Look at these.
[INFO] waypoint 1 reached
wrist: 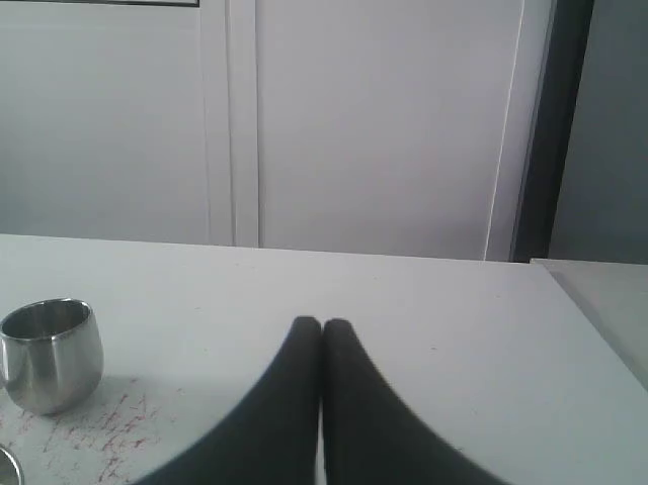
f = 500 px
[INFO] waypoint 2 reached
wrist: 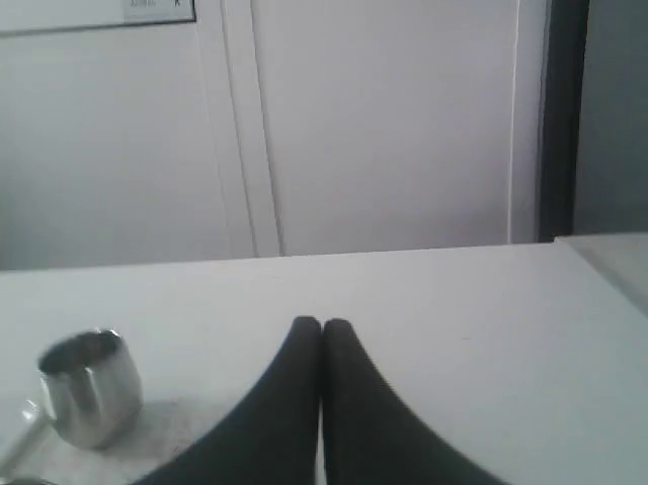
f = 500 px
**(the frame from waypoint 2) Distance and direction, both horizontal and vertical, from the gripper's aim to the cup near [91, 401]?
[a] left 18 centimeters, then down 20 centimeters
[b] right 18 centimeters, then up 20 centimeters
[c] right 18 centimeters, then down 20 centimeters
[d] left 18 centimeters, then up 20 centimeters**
a

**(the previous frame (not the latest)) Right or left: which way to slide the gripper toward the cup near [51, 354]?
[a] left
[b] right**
a

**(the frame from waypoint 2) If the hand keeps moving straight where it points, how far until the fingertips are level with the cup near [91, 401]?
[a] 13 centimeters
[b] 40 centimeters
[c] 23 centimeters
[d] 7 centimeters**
c

